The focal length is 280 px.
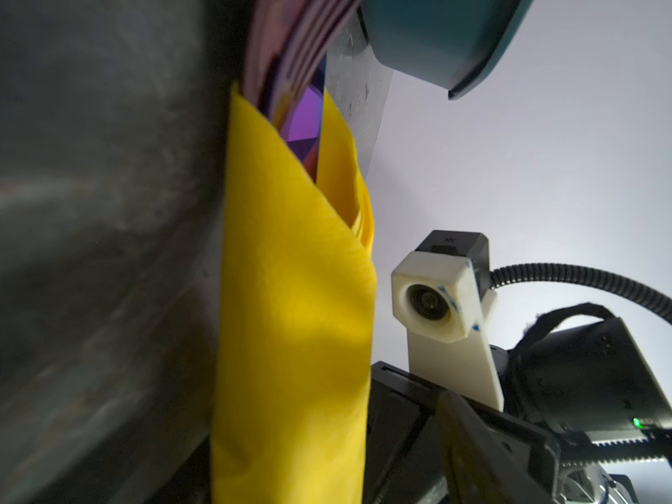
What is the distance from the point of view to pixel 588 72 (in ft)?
1.54

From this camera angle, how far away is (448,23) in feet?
0.35

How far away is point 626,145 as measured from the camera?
0.49 m

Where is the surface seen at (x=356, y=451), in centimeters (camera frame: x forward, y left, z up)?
(8.1, -0.6, -5.3)

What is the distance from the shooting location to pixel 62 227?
0.04 m

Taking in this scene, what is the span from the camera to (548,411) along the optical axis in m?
0.17

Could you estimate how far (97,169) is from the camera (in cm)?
3.8

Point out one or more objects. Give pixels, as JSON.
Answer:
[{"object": "utensils", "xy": [305, 118]}]

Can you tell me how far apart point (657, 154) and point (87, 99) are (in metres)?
0.77

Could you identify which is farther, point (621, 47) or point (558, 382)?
point (621, 47)

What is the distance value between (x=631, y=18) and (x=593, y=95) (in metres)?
0.11

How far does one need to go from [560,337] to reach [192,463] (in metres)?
0.21

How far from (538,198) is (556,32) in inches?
10.27

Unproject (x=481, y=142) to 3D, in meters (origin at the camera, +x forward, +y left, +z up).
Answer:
(0.526, -0.276, 0.193)

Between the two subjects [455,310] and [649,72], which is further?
[649,72]

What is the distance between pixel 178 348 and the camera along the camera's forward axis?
69 millimetres

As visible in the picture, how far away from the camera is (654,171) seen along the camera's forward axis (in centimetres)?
49.3

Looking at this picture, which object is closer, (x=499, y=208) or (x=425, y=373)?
(x=425, y=373)
